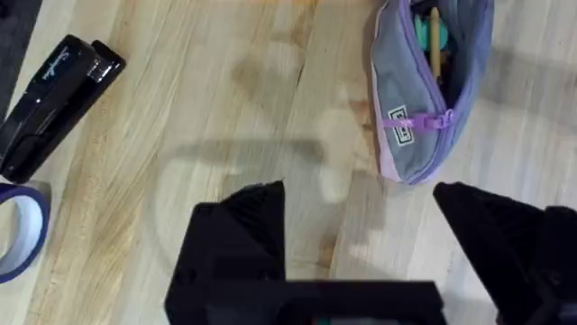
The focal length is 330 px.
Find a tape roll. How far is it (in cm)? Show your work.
Pixel: (22, 227)
Edges: (24, 186), (24, 269)
Span in the image = 269 - 186 = 83 px
Real span: about 9.0 cm
Depth = focal length * real span / span in the image = 330 * 9.0 / 83 = 35.8 cm
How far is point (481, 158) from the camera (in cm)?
39.8
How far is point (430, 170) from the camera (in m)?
0.319
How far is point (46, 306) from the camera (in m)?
0.368
